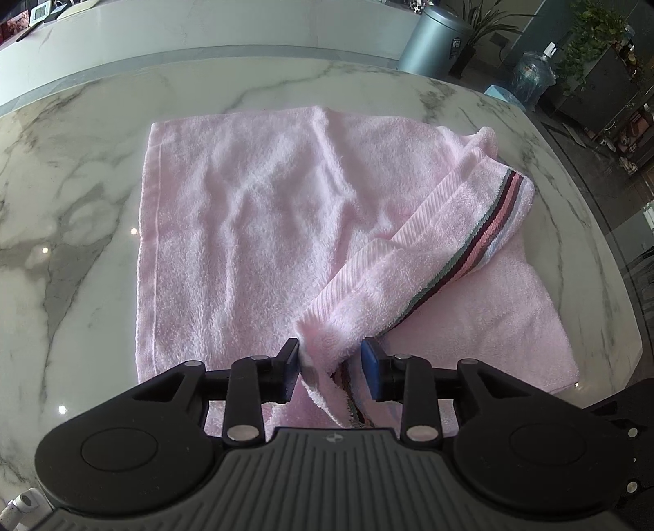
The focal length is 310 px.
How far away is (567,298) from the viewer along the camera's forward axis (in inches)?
11.25

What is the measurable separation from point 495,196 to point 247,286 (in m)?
0.210

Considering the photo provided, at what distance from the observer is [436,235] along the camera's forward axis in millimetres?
208

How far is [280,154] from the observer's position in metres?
0.249

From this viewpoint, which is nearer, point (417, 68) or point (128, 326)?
point (128, 326)

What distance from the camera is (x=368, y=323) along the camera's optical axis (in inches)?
6.24

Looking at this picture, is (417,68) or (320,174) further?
(417,68)

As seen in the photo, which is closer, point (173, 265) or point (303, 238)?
point (173, 265)

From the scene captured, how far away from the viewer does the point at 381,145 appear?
29.0 cm

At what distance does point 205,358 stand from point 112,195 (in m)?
0.153

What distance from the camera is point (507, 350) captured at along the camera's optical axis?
0.622 feet

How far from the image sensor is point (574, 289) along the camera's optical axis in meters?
0.298

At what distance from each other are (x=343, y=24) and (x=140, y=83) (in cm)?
122.2

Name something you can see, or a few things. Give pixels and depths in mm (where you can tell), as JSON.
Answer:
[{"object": "striped band", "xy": [487, 241]}, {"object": "marble table", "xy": [70, 196]}, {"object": "water jug", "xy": [531, 78]}, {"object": "pink towel", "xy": [245, 229], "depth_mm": 211}, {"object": "grey bin", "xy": [433, 45], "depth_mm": 1012}]

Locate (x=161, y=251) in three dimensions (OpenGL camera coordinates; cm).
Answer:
(-11.7, 1.6, -18.7)

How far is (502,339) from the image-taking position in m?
0.192

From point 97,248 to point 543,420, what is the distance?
0.840ft

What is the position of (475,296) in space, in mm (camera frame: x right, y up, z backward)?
(102, -16, -201)
